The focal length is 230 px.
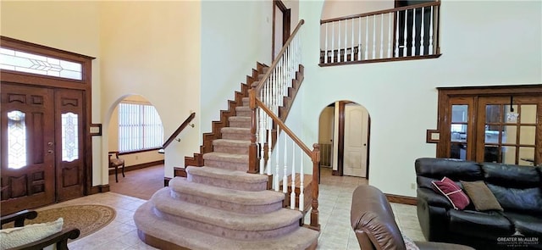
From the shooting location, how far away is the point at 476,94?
3.83 m

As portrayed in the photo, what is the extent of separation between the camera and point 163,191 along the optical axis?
350cm

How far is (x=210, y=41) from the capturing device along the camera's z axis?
401 cm

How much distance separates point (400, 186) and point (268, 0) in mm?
5198

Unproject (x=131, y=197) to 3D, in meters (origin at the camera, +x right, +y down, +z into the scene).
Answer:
(-2.66, 1.37, 4.44)

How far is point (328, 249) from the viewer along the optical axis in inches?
104

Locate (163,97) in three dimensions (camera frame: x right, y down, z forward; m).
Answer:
(-1.91, -0.48, 4.14)

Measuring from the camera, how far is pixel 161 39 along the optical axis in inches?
162

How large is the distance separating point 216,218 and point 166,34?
325cm

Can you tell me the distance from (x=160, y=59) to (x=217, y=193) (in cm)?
272

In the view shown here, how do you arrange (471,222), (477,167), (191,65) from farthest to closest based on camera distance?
(191,65) > (477,167) > (471,222)

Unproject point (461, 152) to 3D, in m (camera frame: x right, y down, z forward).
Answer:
(3.27, 0.48, 3.99)

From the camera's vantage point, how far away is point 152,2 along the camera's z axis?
4172mm

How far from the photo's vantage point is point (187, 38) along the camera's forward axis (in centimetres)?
388

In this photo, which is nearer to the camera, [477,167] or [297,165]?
[477,167]

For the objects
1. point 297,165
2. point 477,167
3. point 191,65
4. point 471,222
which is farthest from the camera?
point 297,165

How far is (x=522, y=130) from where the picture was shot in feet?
12.2

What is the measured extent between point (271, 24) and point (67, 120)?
491cm

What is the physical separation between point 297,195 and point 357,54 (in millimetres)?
3304

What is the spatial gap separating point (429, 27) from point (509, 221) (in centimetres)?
341

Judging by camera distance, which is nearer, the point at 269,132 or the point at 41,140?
the point at 269,132

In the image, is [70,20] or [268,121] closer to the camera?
[268,121]

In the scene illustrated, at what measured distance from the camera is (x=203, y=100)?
153 inches
